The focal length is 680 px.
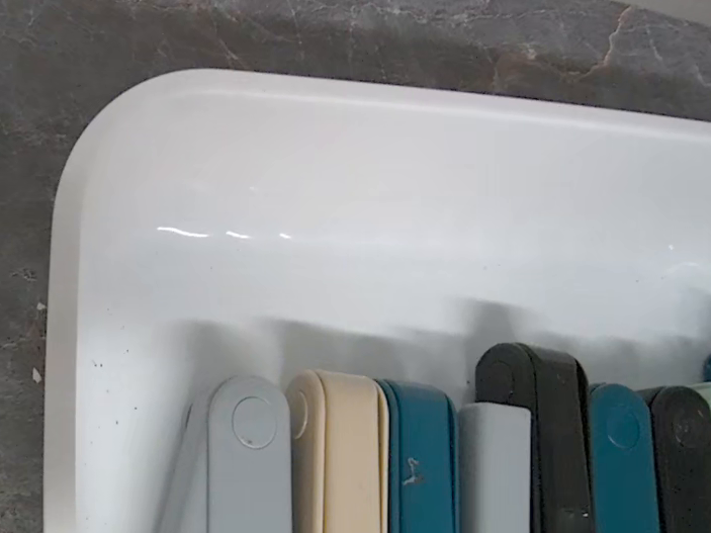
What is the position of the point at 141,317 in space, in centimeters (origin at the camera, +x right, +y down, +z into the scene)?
(-7.7, 1.6, 24.2)

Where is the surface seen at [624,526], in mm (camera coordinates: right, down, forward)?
(91, 90, 283)

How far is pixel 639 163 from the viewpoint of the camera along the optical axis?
0.302 m

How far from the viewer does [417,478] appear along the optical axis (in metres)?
0.243

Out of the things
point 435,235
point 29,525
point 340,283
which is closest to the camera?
point 29,525

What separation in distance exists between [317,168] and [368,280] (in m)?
0.060

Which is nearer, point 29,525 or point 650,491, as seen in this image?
point 29,525

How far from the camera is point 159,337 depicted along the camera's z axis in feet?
0.798

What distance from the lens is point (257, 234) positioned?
0.896 ft

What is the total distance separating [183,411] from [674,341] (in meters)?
0.231

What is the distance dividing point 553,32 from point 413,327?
0.577 feet

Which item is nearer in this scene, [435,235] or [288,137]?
[288,137]

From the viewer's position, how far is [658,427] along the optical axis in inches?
12.09

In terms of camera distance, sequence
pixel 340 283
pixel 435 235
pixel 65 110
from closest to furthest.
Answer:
pixel 65 110 → pixel 340 283 → pixel 435 235

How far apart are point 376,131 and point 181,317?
0.089 meters

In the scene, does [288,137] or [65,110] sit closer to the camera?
[288,137]

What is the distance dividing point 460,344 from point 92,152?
0.593 feet

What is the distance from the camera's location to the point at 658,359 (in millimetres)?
359

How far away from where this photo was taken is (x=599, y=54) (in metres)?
0.412

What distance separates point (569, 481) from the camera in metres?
0.271

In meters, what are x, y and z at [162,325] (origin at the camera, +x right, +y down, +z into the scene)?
(-0.070, 0.019, 0.245)

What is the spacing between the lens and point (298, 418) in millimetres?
237

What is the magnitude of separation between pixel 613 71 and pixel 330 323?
213 millimetres
